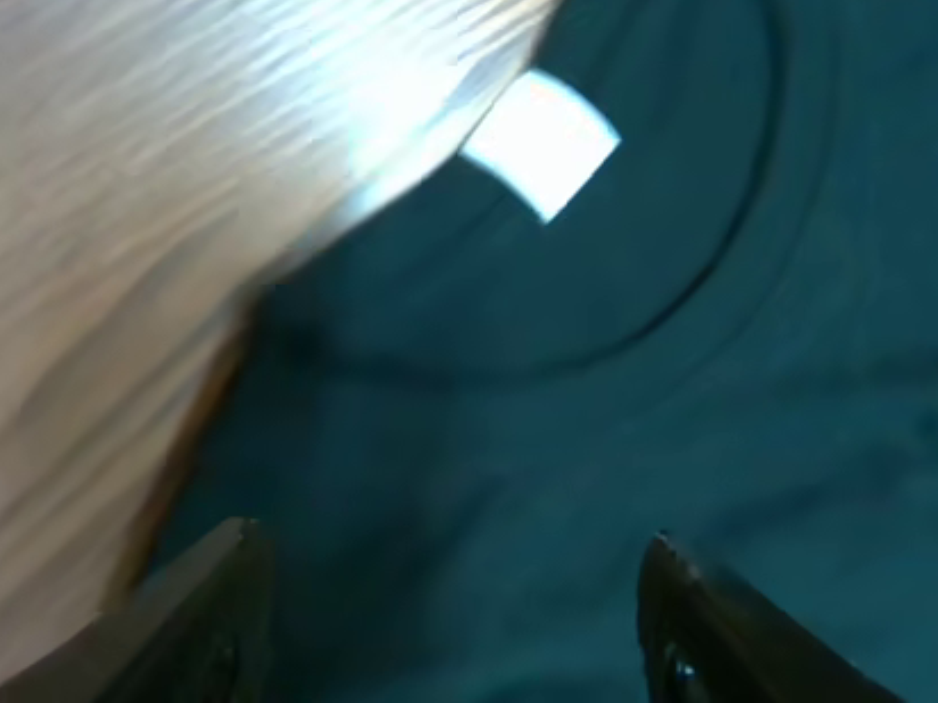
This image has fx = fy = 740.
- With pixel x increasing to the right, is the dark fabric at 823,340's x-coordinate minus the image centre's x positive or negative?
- Positive
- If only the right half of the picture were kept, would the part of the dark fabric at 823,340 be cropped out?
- No
